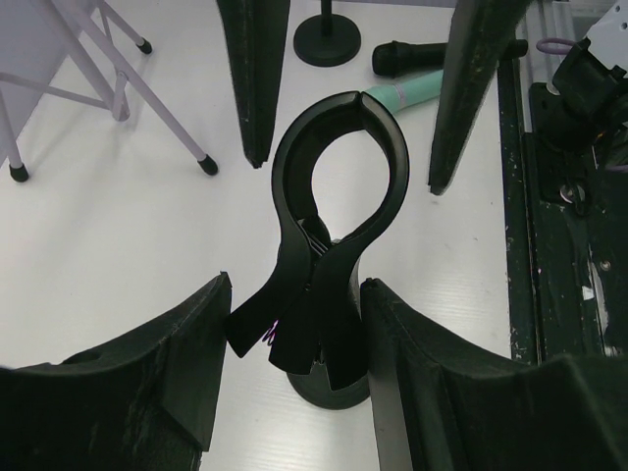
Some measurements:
Need the farther of the surface at [437, 293] and the surface at [285, 142] from the camera.
Answer:
surface at [437, 293]
Give me the depth of the surface at [473, 53]. Give it in inches. No need to be exact.
Answer:
4
How much distance separates the camera from the surface at [71, 288] in inches? No need to be exact.
Answer:
18
Say whether the surface at [326, 141] is located less than 4 inches from the camera that shot this. (Y/N)
Answer:
N
Does the surface at [334, 207] sit beyond the 10 inches mark from the camera? (Y/N)
Answer:
Y
Looking at this photo, what's the depth of the surface at [255, 403] in inches? No need to be exact.
Answer:
16
